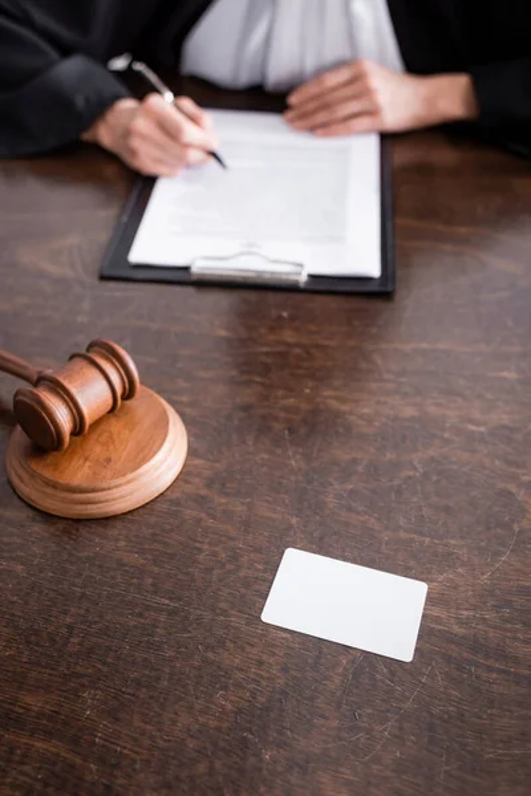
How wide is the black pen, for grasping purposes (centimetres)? around 0.9 cm
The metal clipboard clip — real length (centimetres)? around 8.8 cm
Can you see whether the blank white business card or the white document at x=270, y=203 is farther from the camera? the white document
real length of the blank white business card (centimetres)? around 9.3 cm
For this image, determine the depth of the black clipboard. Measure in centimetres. around 103.8 cm
